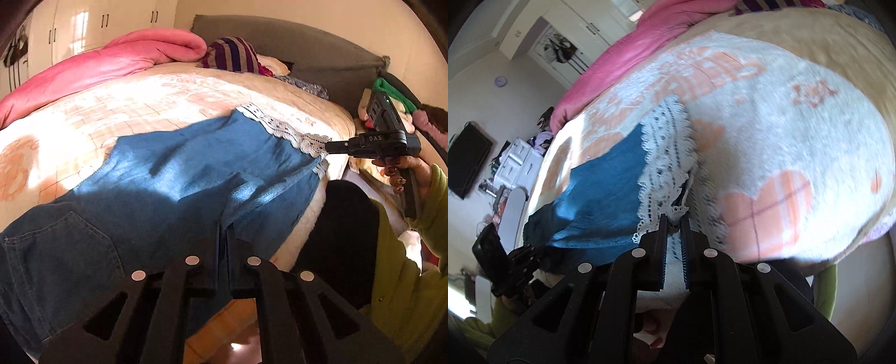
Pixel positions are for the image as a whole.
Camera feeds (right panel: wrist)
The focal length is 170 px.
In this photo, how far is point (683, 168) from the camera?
0.507 feet

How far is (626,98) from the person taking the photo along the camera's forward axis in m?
0.452

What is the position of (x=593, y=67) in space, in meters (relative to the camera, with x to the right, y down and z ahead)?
(-0.564, -0.786, 0.949)

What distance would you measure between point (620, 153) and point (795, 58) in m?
0.326

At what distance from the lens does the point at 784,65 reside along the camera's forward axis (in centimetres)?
17.6

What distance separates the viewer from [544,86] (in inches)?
82.58

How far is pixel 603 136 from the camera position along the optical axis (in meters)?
0.401

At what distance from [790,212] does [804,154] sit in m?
0.053

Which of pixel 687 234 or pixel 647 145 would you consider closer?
pixel 687 234

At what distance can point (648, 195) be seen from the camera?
16.4 cm

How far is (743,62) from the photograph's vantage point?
0.769ft

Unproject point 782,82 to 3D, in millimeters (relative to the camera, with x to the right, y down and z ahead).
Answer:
(143, -124, 165)

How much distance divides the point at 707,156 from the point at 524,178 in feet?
6.056

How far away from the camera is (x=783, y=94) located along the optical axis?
0.156 meters

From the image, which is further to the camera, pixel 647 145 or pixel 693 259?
pixel 647 145

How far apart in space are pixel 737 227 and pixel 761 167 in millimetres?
56

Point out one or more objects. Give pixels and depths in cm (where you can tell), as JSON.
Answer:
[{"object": "blue cloth", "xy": [605, 192], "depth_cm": 23.4}, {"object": "lace hem", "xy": [666, 156]}, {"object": "TV", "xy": [465, 159]}]

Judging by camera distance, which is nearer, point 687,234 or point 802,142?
point 687,234
